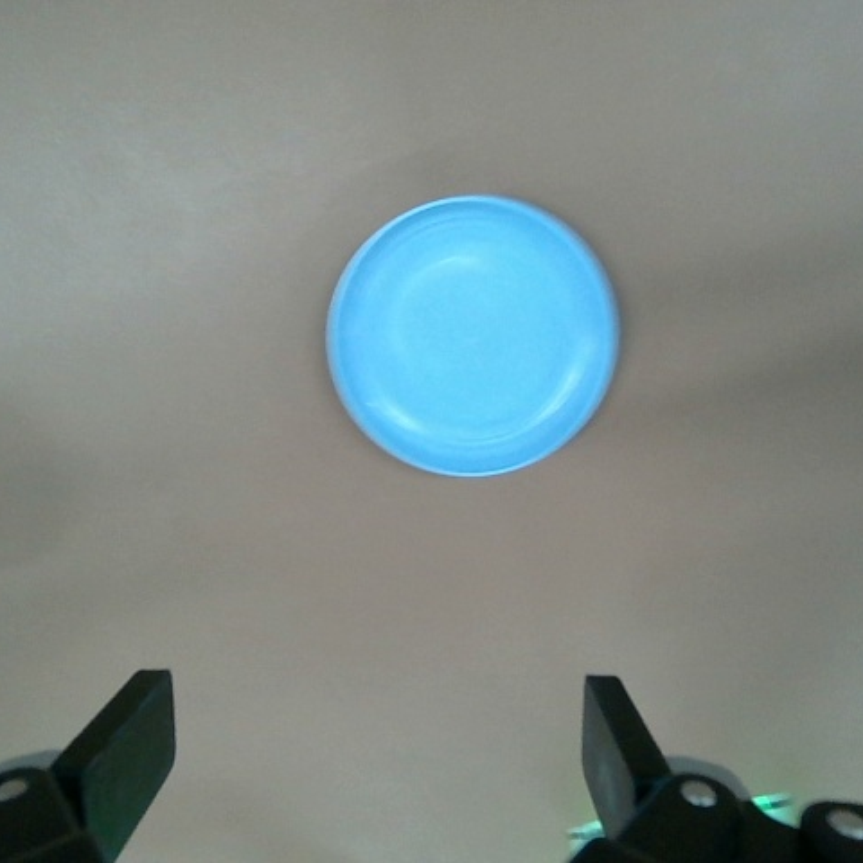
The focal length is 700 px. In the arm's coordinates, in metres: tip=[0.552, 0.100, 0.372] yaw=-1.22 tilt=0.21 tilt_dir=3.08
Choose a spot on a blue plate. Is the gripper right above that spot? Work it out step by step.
Blue plate: at (471, 328)
Going straight down, the gripper lands at: (452, 365)
Gap right in the image ≈ 0.014 m
Gap up in the image ≈ 0.028 m
Image right, in the arm's axes = (cos(yaw), sin(yaw)) = (cos(-1.22), sin(-1.22)) = (0.344, -0.939)
Image up, in the arm's axes = (-sin(yaw), cos(yaw)) = (0.939, 0.344)
Move = gap right × image right + gap up × image up = 0.014 × (0.344, -0.939) + 0.028 × (0.939, 0.344) = (0.031, -0.004) m
New position = tip + move = (0.552, 0.100) + (0.031, -0.004) = (0.583, 0.096) m
Distance to move = √(0.031² + (-0.004)²) = 0.031 m
Lined up (within 0.02 m)? 0.031 ≥ 0.02, so no
